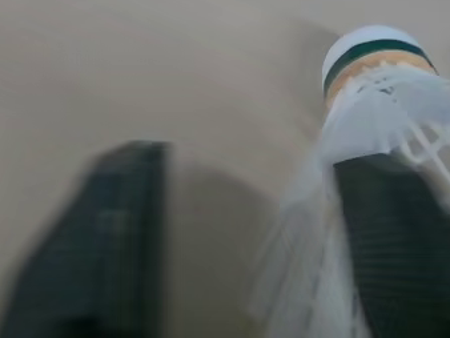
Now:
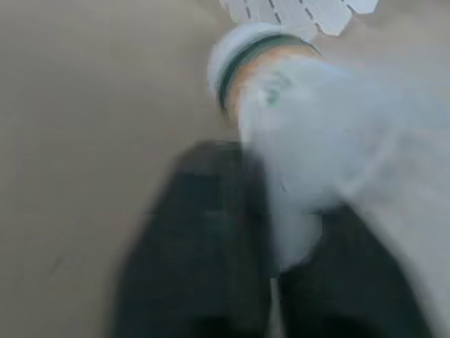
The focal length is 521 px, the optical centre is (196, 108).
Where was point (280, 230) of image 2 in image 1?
moved
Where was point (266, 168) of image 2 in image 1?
moved
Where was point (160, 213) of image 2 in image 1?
on the gripper
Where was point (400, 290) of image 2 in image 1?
on the gripper
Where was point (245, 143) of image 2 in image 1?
moved
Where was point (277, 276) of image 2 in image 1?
on the gripper
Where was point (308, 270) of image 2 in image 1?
on the gripper
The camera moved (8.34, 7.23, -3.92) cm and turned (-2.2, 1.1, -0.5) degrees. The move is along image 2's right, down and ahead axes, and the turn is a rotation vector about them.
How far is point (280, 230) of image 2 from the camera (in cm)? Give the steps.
In image 1: it moved, so can't triangulate
Depth by eye ≈ 6.9 cm
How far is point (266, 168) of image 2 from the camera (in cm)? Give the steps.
In image 1: it moved, so can't triangulate
Depth by eye ≈ 8.0 cm
